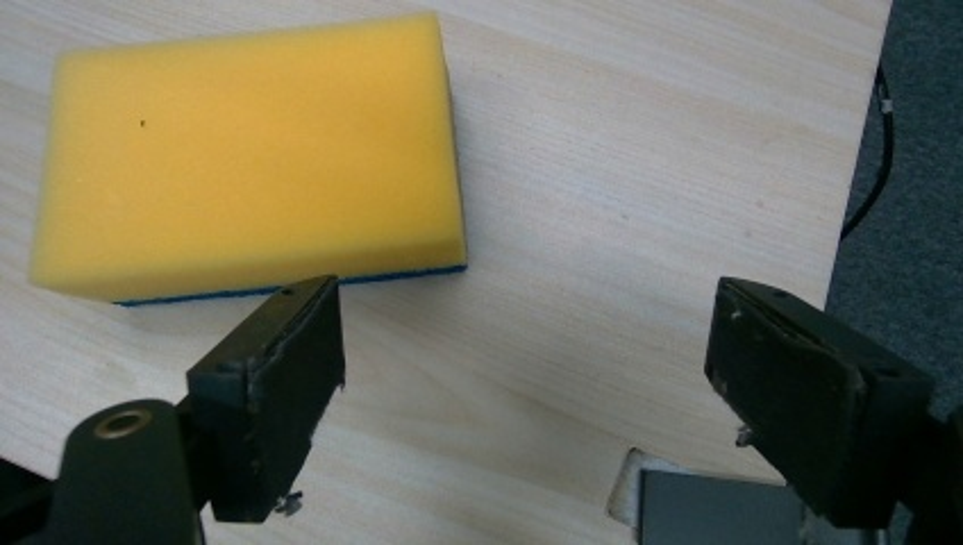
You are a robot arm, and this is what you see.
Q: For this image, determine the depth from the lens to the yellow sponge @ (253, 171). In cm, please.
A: 12.7 centimetres
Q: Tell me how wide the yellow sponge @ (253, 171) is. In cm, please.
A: 7.0 centimetres
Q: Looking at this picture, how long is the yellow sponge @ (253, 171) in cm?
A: 10.6 centimetres
